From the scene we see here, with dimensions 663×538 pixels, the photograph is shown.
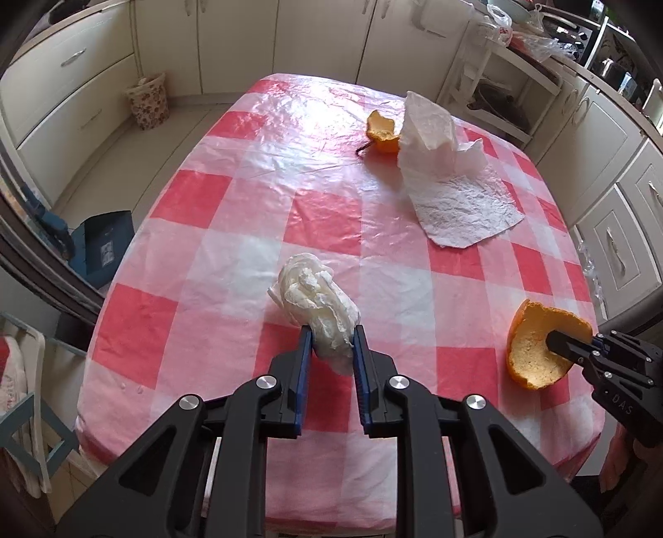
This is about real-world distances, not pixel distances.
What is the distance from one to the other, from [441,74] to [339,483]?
48.93 inches

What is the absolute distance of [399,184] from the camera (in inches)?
8.75

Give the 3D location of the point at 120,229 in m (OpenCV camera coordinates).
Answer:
(-0.662, -0.127, 0.602)

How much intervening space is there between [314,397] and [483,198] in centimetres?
26.1

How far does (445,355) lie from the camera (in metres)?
0.148

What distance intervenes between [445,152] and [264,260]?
218 mm

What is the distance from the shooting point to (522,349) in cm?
14.1

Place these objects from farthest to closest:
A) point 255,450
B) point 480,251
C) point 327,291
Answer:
point 480,251 → point 327,291 → point 255,450

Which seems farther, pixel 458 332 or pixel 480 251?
pixel 480 251

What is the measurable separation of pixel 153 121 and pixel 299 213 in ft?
4.144

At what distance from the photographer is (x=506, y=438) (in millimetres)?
44

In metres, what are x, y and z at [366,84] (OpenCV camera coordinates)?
(0.160, -0.797, 0.881)

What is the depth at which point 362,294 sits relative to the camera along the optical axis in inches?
6.33

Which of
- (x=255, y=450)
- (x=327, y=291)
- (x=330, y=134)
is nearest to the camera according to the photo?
(x=255, y=450)

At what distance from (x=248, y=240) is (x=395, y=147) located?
16.6cm

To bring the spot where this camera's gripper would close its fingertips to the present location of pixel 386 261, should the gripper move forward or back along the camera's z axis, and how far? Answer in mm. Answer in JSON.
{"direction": "forward", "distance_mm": 46}

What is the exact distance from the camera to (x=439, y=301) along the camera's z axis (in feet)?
0.549

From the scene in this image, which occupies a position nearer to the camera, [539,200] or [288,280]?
[288,280]

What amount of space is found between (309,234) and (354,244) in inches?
1.28

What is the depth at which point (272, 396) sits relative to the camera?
7.0 cm

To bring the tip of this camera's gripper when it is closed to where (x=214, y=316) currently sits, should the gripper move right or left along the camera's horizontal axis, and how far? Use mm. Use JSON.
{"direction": "left", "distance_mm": 67}

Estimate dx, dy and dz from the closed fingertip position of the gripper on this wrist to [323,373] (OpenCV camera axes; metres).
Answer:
(-0.003, 0.023, 0.002)

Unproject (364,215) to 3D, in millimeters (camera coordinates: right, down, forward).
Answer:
(27, -41, 195)

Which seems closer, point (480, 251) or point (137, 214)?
point (480, 251)

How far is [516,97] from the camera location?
2.343 ft

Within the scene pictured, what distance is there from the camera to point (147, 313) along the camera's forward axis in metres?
0.127

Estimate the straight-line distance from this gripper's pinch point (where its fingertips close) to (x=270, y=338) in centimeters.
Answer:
3.4
